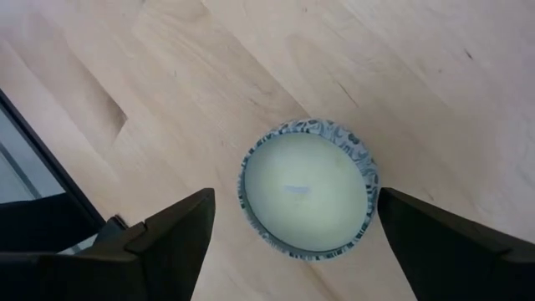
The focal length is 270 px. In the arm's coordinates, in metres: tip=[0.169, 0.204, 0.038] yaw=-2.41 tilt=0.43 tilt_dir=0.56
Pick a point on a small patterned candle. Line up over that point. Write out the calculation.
Small patterned candle: pixel (308, 190)
Where the gripper would land: (302, 189)
Gap right in the image ~ 0.003 m
Gap up in the image ~ 0.000 m
Image right, in the arm's axes = (cos(yaw), sin(yaw)) = (cos(-2.41), sin(-2.41)) = (-0.744, -0.668)
Image up, in the arm's axes = (-sin(yaw), cos(yaw)) = (0.668, -0.744)
Move = gap right * image right + gap up * image up = 0.003 * (-0.744, -0.668) + 0.000 * (0.668, -0.744) = (-0.002, -0.002) m
Goal = tip + move = (0.169, 0.204) + (-0.002, -0.002) = (0.167, 0.202) m
Distance to move = sqrt((-0.002)**2 + (-0.002)**2) = 0.003 m
Lined up already (within 0.02 m)? 0.003 < 0.02, so yes
